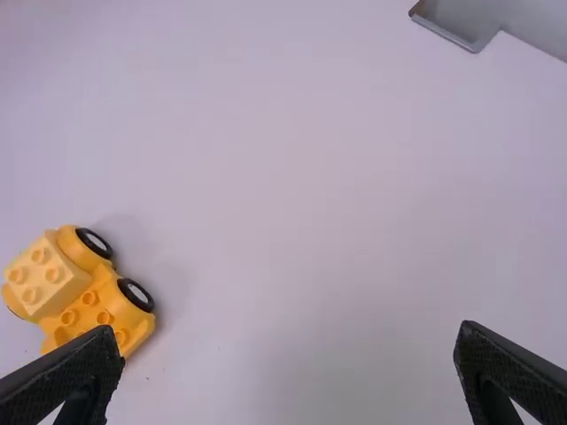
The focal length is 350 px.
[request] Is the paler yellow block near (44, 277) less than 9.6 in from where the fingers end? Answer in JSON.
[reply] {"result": true}
